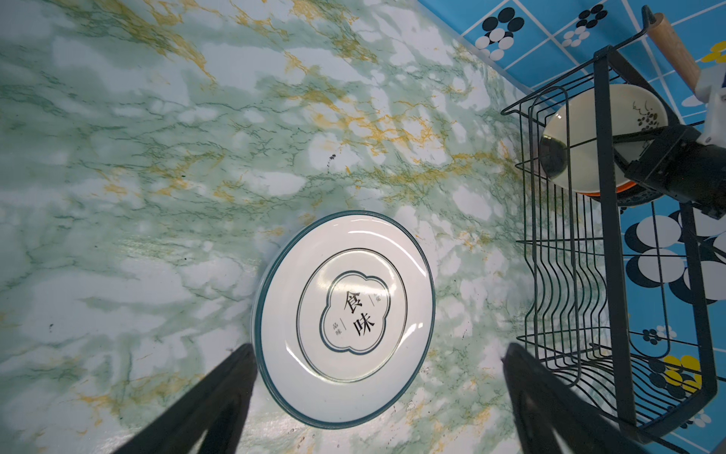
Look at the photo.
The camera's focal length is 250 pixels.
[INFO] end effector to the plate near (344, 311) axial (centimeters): 12
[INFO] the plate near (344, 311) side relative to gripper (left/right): left
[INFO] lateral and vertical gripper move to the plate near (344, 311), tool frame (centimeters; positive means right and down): (-3, 10)
